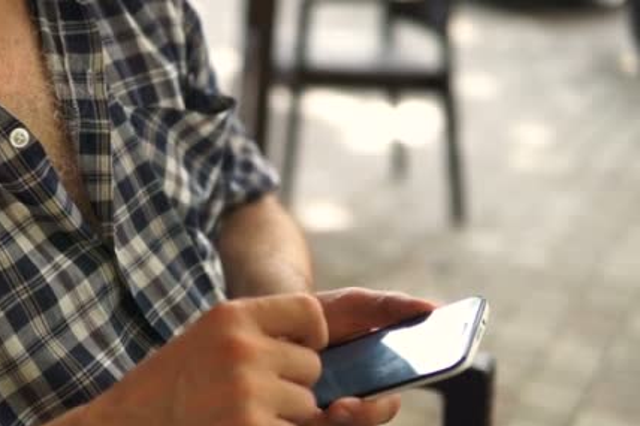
Prompt: Please report the distance between the lens and the chair leg near (453, 160). (in m)
Response: roughly 4.83 meters

Prompt: Please report the distance between the lens and pixel (518, 132). (in m)
Response: roughly 5.71 meters

Prompt: Please report the distance between the lens and pixel (455, 328). (in m)
Response: roughly 1.86 meters

Prompt: Please report the distance between the lens and pixel (557, 120). (in m)
Response: roughly 5.83 meters

